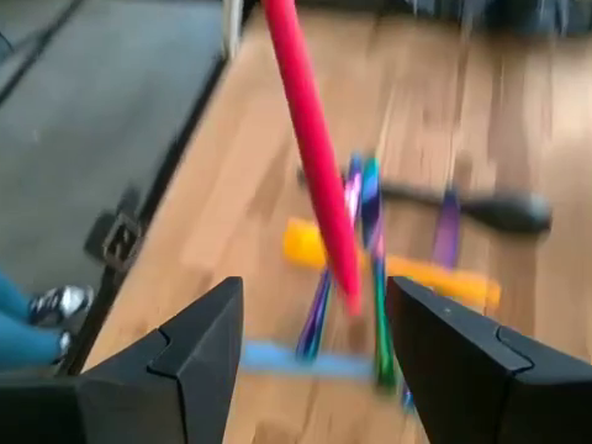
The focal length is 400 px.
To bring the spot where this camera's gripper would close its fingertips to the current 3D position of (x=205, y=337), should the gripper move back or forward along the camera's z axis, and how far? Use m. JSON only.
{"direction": "back", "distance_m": 0.041}

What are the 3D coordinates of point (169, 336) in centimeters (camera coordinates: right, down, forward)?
(-2.2, 2.0, 6.9)

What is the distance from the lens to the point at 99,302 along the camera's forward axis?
16.33 inches

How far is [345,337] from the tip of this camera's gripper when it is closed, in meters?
0.29

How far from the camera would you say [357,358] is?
366 millimetres

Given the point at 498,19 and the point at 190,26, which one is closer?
the point at 498,19

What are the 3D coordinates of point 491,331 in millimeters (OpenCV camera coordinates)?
(36, 20, 74)

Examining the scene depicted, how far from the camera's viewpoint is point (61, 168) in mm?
1617

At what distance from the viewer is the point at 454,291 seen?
36.9 cm

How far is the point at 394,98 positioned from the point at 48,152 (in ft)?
5.46

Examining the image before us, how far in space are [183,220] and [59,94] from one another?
70.74 inches

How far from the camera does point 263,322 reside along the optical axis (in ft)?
1.28

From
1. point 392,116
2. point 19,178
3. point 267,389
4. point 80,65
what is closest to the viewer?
point 267,389

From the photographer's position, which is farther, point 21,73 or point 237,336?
point 21,73

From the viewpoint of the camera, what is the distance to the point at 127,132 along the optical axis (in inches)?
65.93

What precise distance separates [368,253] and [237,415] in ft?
0.63

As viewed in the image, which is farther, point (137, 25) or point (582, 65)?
point (137, 25)

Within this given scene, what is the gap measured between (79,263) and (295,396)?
1.31 m

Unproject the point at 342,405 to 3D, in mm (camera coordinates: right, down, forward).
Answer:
(41, 161, 352)

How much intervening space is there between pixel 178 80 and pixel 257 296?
1.64 meters

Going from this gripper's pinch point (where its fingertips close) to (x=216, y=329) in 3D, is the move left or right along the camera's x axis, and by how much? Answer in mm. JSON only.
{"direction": "left", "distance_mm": 22}

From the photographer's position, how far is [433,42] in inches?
21.49

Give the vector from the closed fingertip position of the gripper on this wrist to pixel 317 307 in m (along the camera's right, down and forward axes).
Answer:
(0.014, 0.063, 0.271)

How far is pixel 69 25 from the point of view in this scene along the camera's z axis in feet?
6.81

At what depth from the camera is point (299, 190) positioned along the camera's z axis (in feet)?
1.50

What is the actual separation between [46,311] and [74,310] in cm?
8.0

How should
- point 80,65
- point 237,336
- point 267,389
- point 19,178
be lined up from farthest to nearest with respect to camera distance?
point 80,65, point 19,178, point 267,389, point 237,336
